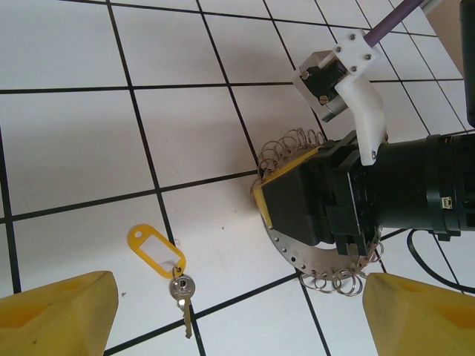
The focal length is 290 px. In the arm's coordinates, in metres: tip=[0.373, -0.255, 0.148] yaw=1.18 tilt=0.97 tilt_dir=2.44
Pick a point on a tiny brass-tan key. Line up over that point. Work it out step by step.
Tiny brass-tan key: pixel (182, 291)
Spot straight below the gripper: (161, 304)
Gap right in the picture ≈ 0.015 m
Gap up in the picture ≈ 0.009 m
Picture right, in the arm's axes = (cos(yaw), sin(yaw)) = (cos(1.18), sin(1.18)) = (0.381, 0.925)
Picture up, in the arm's axes = (-sin(yaw), cos(yaw)) = (-0.925, 0.381)
Move = gap right · picture right + gap up · picture up = 0.015 · (0.381, 0.925) + 0.009 · (-0.925, 0.381) = (-0.003, 0.017) m
Goal = tip + move = (0.373, -0.255) + (-0.003, 0.017) = (0.370, -0.238) m
Distance to move = √((-0.003)² + 0.017²) = 0.017 m
Lined up already (within 0.02 m)? 0.017 < 0.02, so yes
